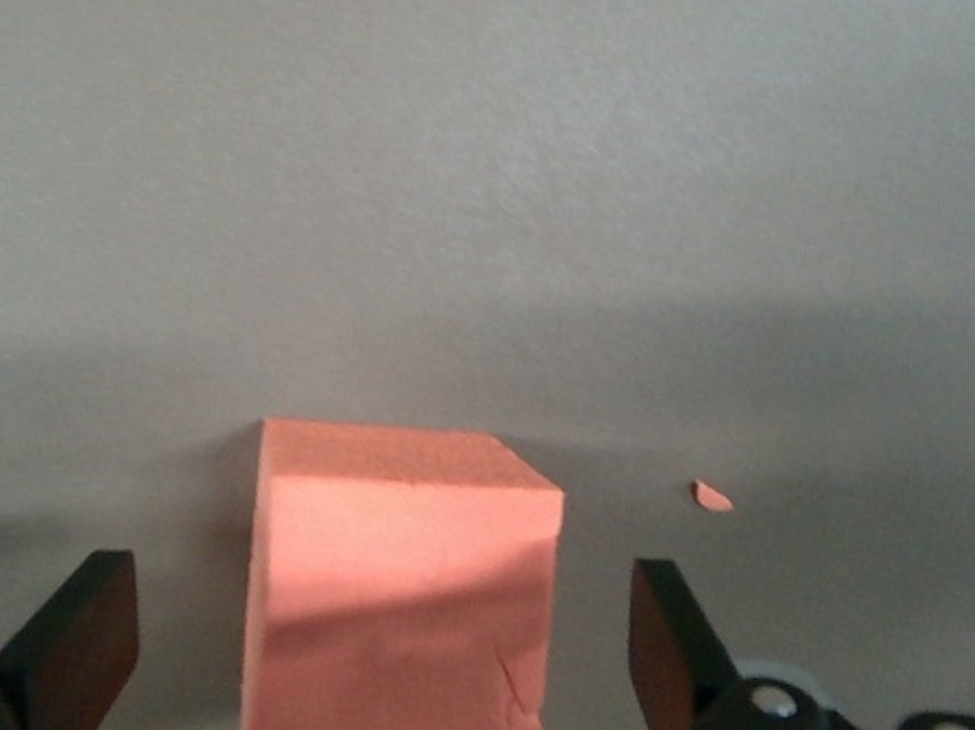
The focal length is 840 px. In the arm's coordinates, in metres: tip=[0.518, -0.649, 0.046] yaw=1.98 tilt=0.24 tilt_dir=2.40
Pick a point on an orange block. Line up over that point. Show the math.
Orange block: pixel (404, 544)
Going straight down, the gripper lands at: (385, 606)
Error right in the image ≈ 0.002 m
Error up in the image ≈ 0.017 m
Image right, in the arm's axes = (cos(yaw), sin(yaw)) = (cos(1.98), sin(1.98)) = (-0.398, 0.917)
Image up, in the arm's axes = (-sin(yaw), cos(yaw)) = (-0.917, -0.398)
Move = error right · image right + error up · image up = 0.002 · (-0.398, 0.917) + 0.017 · (-0.917, -0.398) = (-0.016, -0.005) m
New position = tip + move = (0.518, -0.649) + (-0.016, -0.005) = (0.502, -0.654) m
Distance to move = √((-0.016)² + (-0.005)²) = 0.017 m
Lined up already (within 0.02 m)? 0.017 < 0.02, so yes
